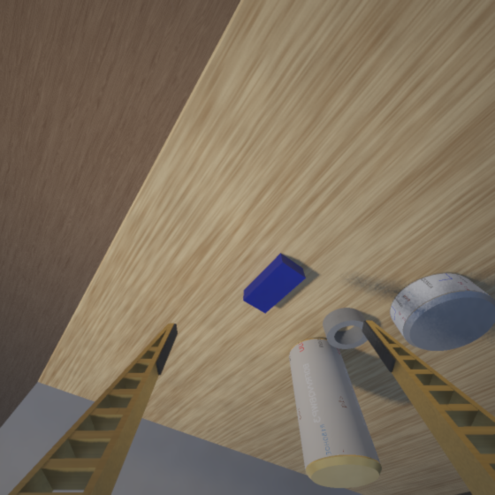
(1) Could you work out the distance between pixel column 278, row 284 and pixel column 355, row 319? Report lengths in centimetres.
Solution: 10
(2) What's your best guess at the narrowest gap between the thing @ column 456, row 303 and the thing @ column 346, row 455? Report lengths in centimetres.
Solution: 7
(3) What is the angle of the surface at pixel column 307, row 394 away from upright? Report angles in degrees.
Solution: 0
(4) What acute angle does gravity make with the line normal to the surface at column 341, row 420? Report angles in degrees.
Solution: 90
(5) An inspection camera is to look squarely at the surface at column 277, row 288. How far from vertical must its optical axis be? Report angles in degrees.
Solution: 0
